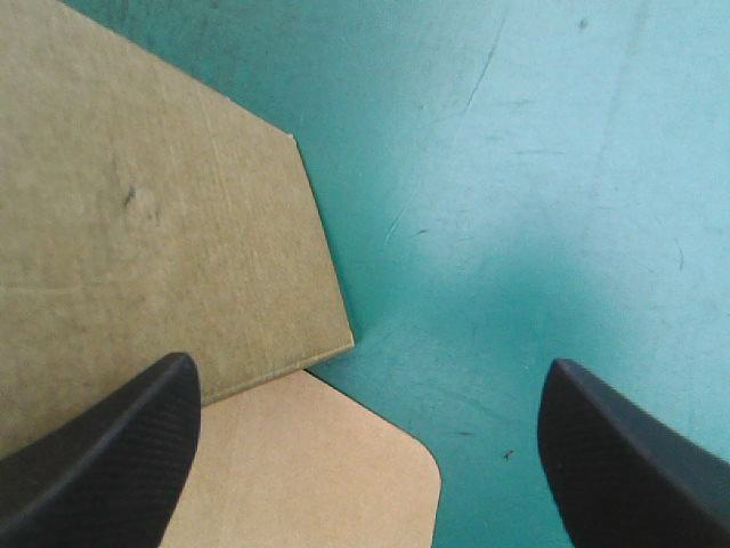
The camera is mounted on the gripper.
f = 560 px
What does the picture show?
Two dark gripper fingers are seen above a scuffed teal surface, with brown cardboard-like pieces on the left.
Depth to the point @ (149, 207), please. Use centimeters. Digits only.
14.5
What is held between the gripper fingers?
Nothing; the gripper is open
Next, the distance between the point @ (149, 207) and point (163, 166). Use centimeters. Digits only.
1.6
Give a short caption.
Brown cardboard on a teal surface
